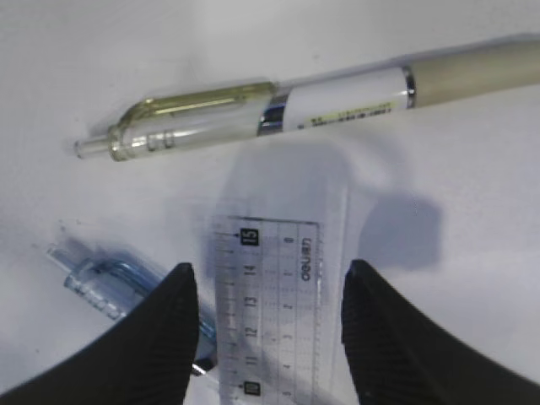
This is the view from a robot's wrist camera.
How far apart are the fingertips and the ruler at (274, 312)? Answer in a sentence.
From the end effector fingertips to the ruler at (274, 312) it is 0.011 metres.
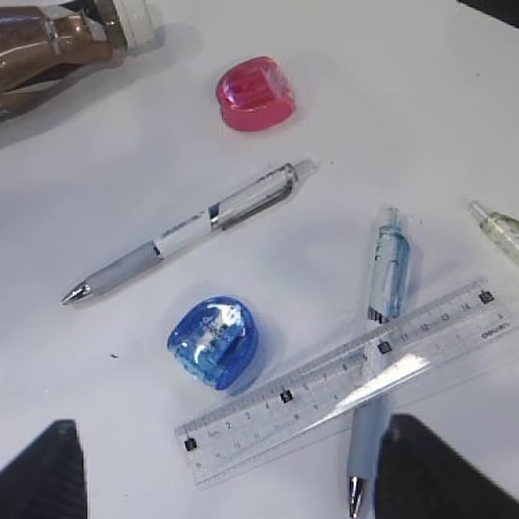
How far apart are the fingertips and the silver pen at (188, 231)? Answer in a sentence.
From the end effector fingertips to the silver pen at (188, 231) it is 0.229 metres.
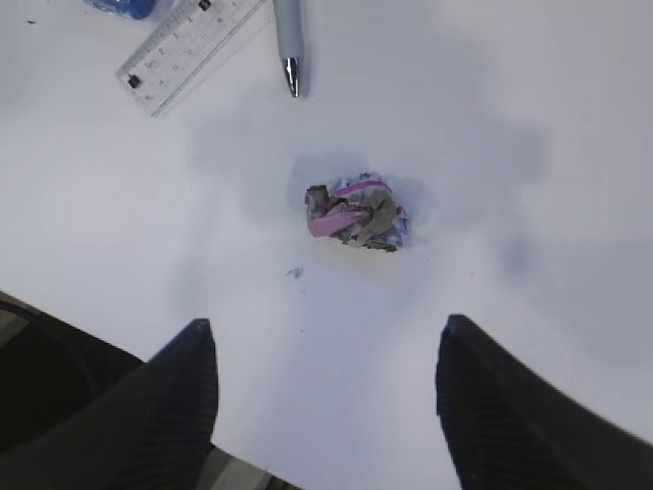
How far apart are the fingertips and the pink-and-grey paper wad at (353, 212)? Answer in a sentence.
From the end effector fingertips to the pink-and-grey paper wad at (353, 212) it is 0.097 metres.
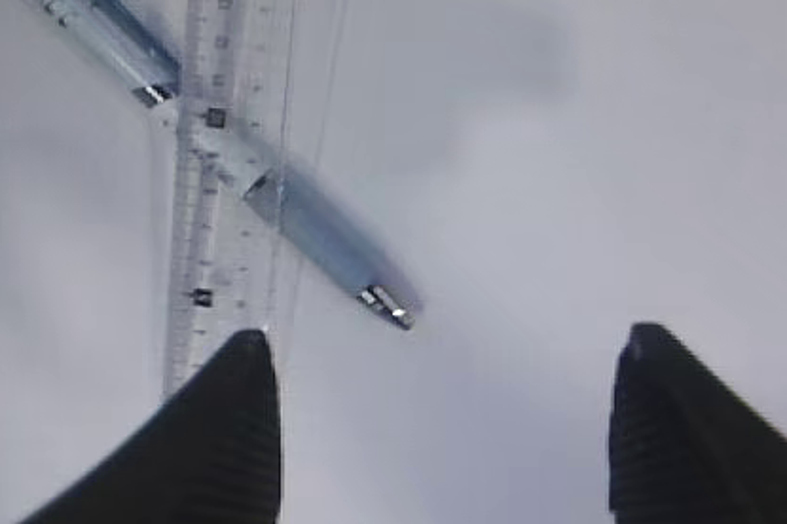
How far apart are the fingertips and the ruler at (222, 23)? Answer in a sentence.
From the end effector fingertips to the ruler at (222, 23) it is 0.155 metres.
